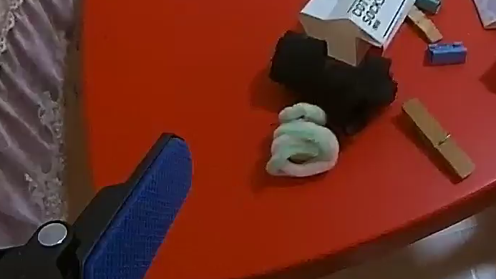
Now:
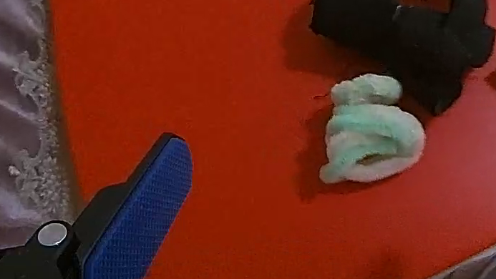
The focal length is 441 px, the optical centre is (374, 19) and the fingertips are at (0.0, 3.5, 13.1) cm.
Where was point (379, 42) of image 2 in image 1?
[314, 88]
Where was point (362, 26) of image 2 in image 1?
[302, 74]
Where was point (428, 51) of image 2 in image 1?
[346, 94]
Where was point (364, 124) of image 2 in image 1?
[295, 131]
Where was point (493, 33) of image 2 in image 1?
[395, 85]
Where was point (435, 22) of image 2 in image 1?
[352, 75]
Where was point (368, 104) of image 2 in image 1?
[300, 120]
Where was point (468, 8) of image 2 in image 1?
[376, 68]
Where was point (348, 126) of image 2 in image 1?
[285, 132]
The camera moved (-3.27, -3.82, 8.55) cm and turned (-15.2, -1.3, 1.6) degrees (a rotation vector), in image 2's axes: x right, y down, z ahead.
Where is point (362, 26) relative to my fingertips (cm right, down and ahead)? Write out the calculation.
In image 1: (302, 74)
Lens distortion: small
Corrected for the turn = (302, 74) rotated by (15.2, 1.3, -1.6) degrees = (312, -42)
Parallax in y = -42 - 26 = -68 px
Pixels from centre = -42 - 19 = -61 px
Depth = (focal length · move down - pixels from centre · move ahead) / parallax = (441 · (-3.82) - (-61) · 8.55) / (-68) = (-1684.62 - (-521.55)) / (-68) = -1163.07 / (-68) = 17.1 cm
Right of the camera = (x - centre x) · depth / focal length = (362 - 374) · 17.1 / 441 = -0.5 cm
Down from the camera = (y - centre y) · depth / focal length = (26 - 19) · 17.1 / 441 = 0.3 cm
Offset = (right, down, depth) - fingertips = (-0.5, 0.3, 17.1) - (0.0, 3.5, 13.1) = (-0.5, -3.2, 4.0) cm
Between the fingers? no
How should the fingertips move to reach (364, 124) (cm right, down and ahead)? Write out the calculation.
In image 1: (295, 131)
Lens distortion: small
Corrected for the turn = (295, 131) rotated by (15.2, 1.3, -1.6) degrees = (309, 13)
Parallax in y = 13 - 124 = -111 px
Pixels from centre = 13 - 19 = -6 px
Depth = (focal length · move down - pixels from centre · move ahead) / parallax = (441 · (-3.82) - (-6) · 8.55) / (-111) = (-1684.62 - (-51.3)) / (-111) = -1633.32 / (-111) = 14.7 cm
Right of the camera = (x - centre x) · depth / focal length = (364 - 374) · 14.7 / 441 = -0.3 cm
Down from the camera = (y - centre y) · depth / focal length = (124 - 19) · 14.7 / 441 = 3.5 cm
Offset = (right, down, depth) - fingertips = (-0.3, 3.5, 14.7) - (0.0, 3.5, 13.1) = (-0.3, 0.0, 1.6) cm
Between the fingers? no
